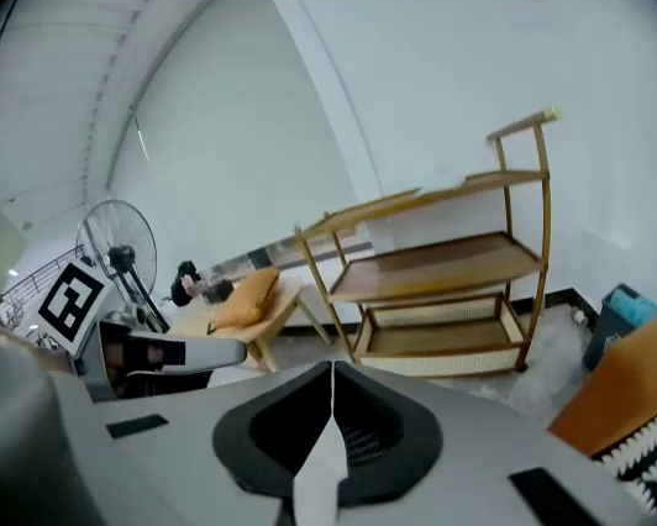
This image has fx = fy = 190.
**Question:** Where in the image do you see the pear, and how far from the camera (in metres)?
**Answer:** I can't spot any pear.

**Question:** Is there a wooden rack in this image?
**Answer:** yes

